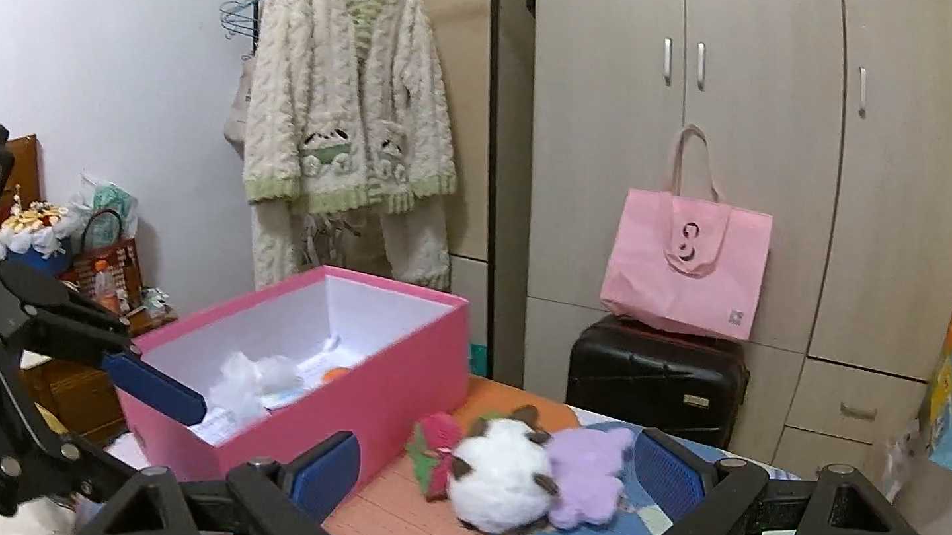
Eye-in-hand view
the white plush toy measured width: 0.07 metres
foreground pick, the white plush toy vs the black case: the white plush toy
the pink paper bag camera distance: 0.92 metres
